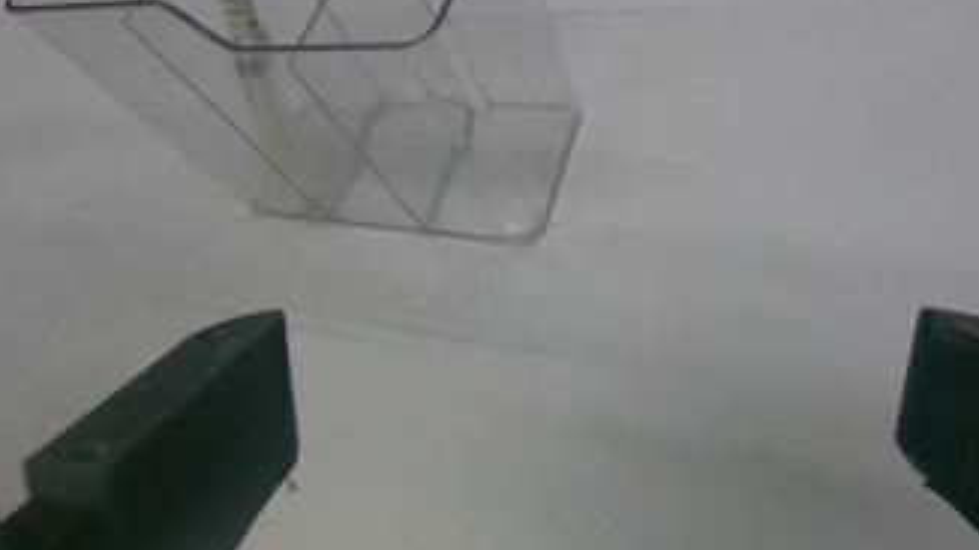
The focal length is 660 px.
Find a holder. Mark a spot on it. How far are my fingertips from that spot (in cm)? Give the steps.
Where the fingertips would meet: at (585, 331), depth ≈ 11.2 cm
Holder: at (394, 130), depth ≈ 17.1 cm
Ahead = object depth - fingertip depth = 17.1 - 11.2 = 5.9 cm
Right of the fingertips ≈ -4.5 cm
Down from the fingertips ≈ -4.9 cm
Total distance = sqrt(ahead^2 + right^2 + down^2) = sqrt(5.9^2 + (-4.5)^2 + (-4.9)^2) = 8.9 cm
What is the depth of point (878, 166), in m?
0.191
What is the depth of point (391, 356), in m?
0.211
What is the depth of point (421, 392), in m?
0.202
